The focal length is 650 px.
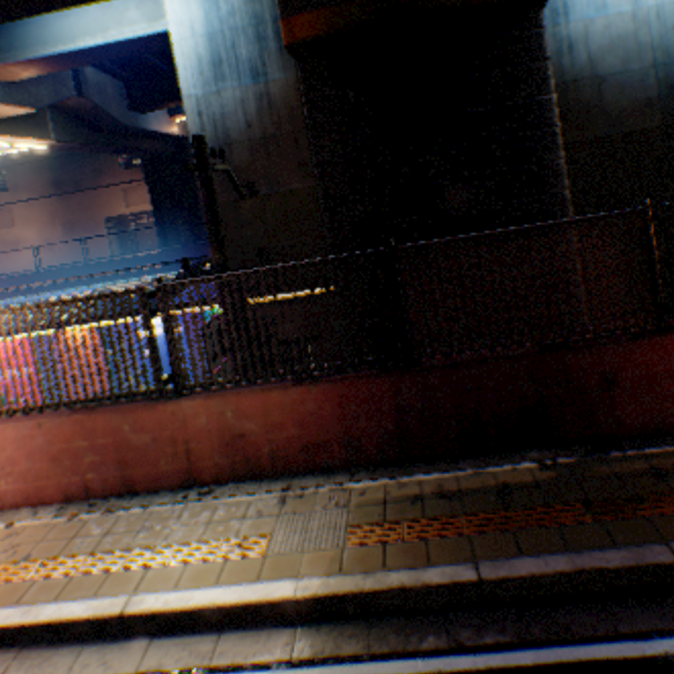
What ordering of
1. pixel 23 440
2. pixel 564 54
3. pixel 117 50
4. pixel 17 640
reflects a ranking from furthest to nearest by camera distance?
pixel 117 50
pixel 564 54
pixel 23 440
pixel 17 640

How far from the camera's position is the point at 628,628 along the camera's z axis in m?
4.72

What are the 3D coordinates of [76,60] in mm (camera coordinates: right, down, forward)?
(-7735, -8190, 18022)

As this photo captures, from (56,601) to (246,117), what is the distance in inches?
547

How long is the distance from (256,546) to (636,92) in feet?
50.3

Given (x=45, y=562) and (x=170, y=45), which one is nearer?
(x=45, y=562)

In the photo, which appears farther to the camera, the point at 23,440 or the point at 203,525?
the point at 23,440

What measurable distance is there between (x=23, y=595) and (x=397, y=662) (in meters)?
3.27

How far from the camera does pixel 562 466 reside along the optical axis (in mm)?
6511

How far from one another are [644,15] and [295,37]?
1233 centimetres

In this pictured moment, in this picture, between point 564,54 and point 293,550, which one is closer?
point 293,550

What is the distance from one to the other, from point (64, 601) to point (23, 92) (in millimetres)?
18845

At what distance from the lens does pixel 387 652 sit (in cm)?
488

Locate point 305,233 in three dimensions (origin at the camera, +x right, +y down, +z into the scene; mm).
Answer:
(-904, -2907, 17681)

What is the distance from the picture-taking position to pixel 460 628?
4.98 meters

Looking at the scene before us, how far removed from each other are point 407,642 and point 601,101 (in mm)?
15281

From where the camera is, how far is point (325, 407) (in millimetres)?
6983

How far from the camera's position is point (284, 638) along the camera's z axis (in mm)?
5172

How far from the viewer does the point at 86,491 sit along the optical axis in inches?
293

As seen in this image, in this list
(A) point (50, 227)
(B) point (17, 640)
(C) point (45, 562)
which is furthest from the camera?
(A) point (50, 227)

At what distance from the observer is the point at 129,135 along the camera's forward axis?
3114cm

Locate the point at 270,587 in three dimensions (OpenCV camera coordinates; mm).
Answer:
(-531, 1880, 5443)

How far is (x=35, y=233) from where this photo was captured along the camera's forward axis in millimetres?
51981
